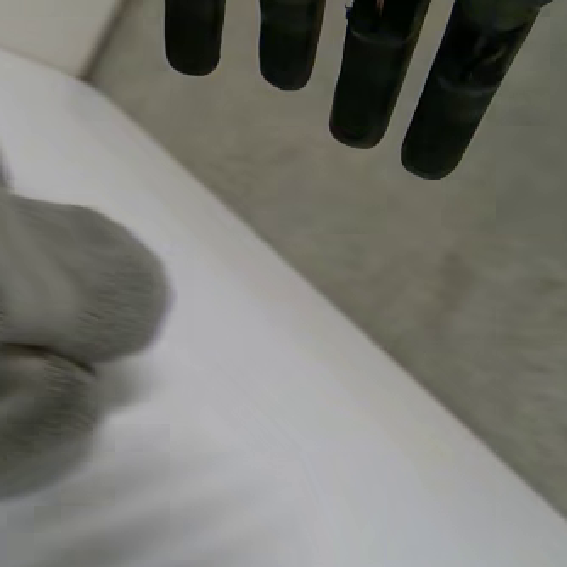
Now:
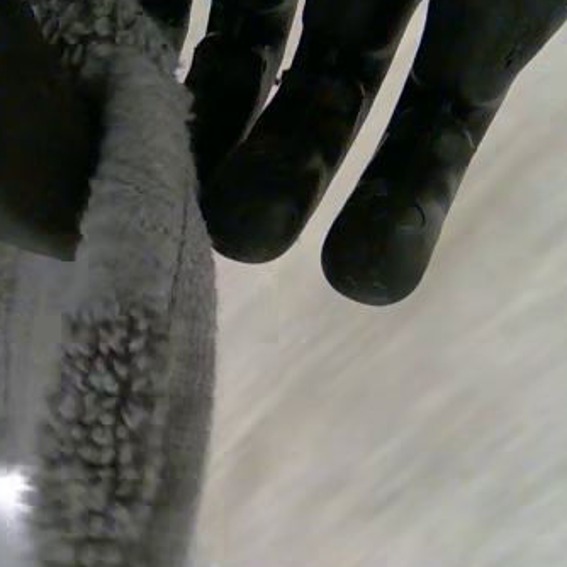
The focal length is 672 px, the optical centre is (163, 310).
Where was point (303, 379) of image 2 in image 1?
[496, 200]
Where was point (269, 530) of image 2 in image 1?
[475, 342]
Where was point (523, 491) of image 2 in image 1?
out of view
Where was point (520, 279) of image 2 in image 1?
out of view
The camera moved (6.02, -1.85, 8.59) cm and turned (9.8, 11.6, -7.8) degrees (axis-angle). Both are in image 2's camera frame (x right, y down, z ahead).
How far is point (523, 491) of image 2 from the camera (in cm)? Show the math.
Same point in image 1: out of view, so can't triangulate
Depth by eye ~ 51.2 cm
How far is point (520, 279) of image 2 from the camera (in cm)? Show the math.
Same point in image 1: out of view, so can't triangulate
Depth by eye ~ 54.6 cm
